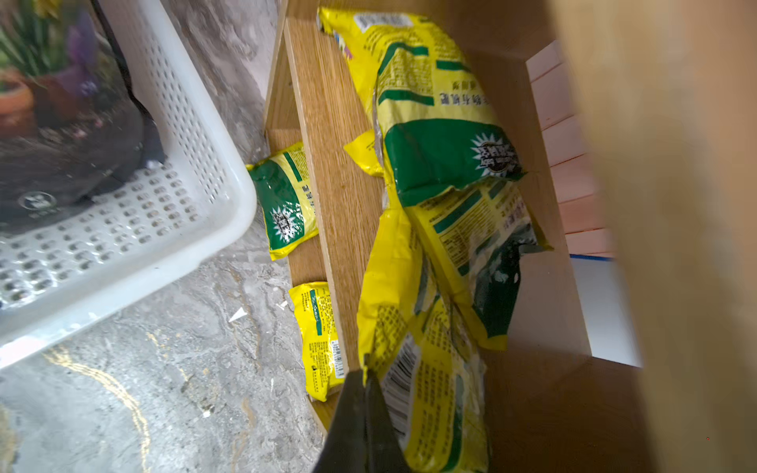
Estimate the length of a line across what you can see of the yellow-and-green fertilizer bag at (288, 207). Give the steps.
Actual size ≈ 10.1 cm
Edges: (274, 154), (298, 244)
Size in pixels = √((298 - 274)² + (244 - 154)²) = 93 px
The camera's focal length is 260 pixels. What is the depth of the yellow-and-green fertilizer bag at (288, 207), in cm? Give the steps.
Depth = focal length · actual size / size in pixels = 260 · 10.1 / 93 = 28.2 cm
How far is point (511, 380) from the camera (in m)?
0.222
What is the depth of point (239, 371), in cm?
28.7
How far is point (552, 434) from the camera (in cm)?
19.4
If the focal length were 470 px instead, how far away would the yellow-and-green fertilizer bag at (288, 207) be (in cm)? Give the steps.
Depth = focal length · actual size / size in pixels = 470 · 10.1 / 93 = 51.0 cm
